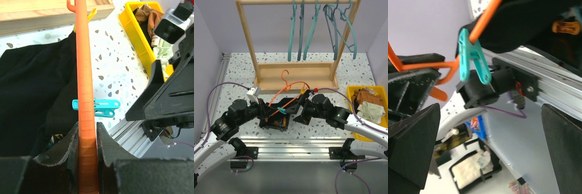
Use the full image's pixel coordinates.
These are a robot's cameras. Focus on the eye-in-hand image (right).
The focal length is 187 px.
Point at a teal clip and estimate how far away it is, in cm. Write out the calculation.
Position in the image: (471, 57)
Endpoints: (459, 57), (484, 56)
Span in the image = √((484 - 459)² + (57 - 56)²) = 25 px
Physical span ≈ 2.3 cm
Distance = focal length · physical span / span in the image = 187 · 2.3 / 25 = 17.2 cm
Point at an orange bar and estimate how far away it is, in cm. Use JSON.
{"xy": [493, 4], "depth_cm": 13.9}
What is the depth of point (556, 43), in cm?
27.1
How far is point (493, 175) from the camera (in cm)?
244.5
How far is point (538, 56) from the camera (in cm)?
39.7
